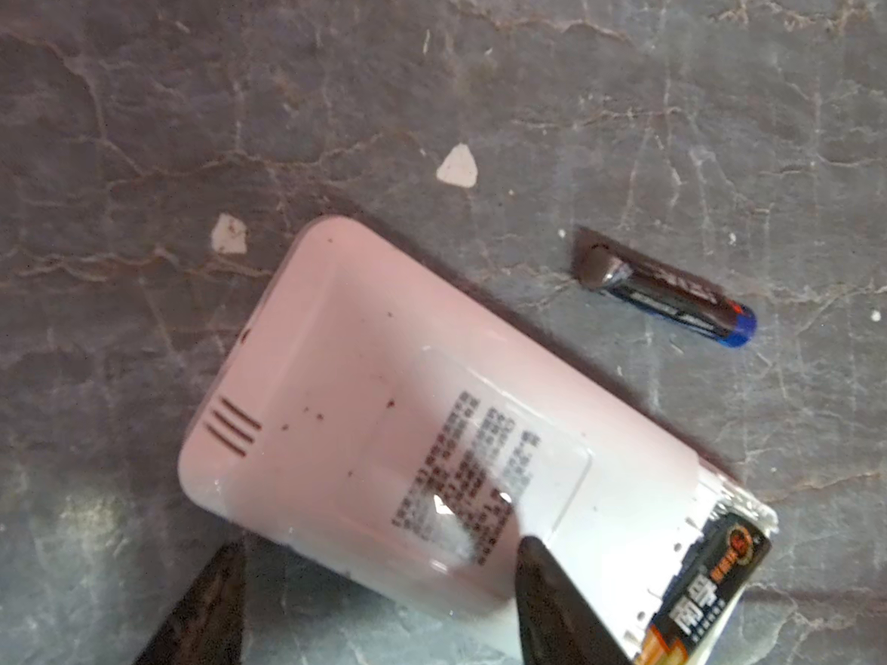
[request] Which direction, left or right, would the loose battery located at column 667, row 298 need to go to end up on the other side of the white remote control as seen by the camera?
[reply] Left.
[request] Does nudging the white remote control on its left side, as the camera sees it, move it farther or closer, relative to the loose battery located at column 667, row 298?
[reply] Closer.
